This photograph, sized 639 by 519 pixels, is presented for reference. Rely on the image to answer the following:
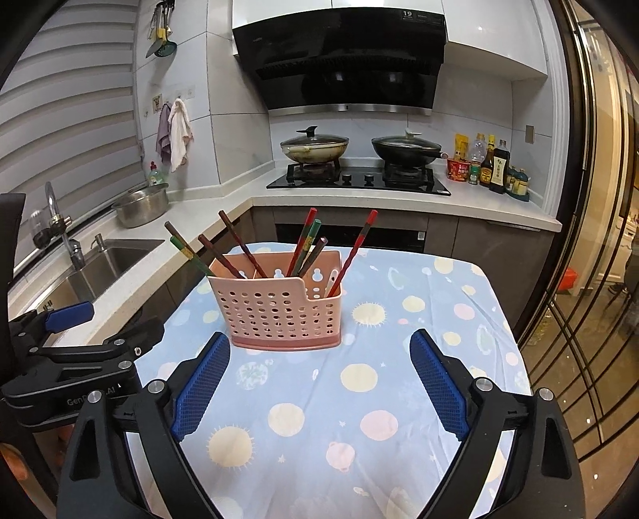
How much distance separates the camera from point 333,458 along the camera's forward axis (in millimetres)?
233

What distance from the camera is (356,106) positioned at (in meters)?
1.078

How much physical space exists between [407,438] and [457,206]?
2.530 feet

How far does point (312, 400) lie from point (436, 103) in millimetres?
1430

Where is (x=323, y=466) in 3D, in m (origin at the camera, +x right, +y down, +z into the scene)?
(0.003, 0.235, 0.224)

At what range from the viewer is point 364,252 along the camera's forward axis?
0.578 metres

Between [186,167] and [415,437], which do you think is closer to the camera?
[415,437]

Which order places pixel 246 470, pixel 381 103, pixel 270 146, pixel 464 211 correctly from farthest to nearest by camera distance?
pixel 270 146, pixel 381 103, pixel 464 211, pixel 246 470

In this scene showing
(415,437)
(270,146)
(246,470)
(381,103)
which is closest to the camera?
(246,470)

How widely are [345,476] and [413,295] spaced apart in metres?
0.364

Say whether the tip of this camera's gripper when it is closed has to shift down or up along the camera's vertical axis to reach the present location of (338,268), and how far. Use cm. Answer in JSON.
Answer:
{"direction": "up", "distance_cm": 3.7}

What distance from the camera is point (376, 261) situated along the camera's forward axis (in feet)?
1.857

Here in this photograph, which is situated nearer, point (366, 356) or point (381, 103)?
point (366, 356)

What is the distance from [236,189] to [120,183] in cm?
58.7

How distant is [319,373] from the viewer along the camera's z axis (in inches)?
13.48

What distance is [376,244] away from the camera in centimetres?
93.4

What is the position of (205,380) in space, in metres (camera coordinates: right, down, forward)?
(-0.044, 0.043, 0.081)

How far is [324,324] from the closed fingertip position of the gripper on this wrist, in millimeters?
235

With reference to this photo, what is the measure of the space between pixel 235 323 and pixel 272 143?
1.293 metres

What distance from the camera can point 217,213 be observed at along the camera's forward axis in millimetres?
777

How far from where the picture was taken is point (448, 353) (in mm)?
351

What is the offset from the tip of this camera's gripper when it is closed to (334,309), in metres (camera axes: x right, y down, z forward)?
(0.018, 0.021, 0.215)

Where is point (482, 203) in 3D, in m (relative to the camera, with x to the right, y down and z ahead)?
(0.629, -0.255, 0.795)

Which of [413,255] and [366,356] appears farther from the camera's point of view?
[413,255]

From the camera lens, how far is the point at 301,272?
0.981 ft

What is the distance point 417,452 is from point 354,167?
1.308 m

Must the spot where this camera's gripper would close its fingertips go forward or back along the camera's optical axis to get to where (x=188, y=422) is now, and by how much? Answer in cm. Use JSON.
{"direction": "back", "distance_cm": 6.7}
